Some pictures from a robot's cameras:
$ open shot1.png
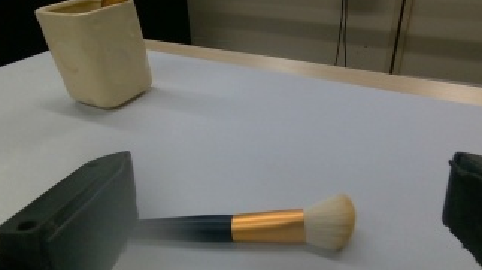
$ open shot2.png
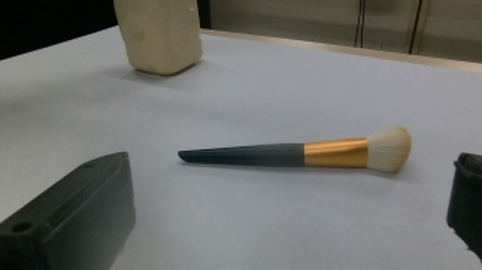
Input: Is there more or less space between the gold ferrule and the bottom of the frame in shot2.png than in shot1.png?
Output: more
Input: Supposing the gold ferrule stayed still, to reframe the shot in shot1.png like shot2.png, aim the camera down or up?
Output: down
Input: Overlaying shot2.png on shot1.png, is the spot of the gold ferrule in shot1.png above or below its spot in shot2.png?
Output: below
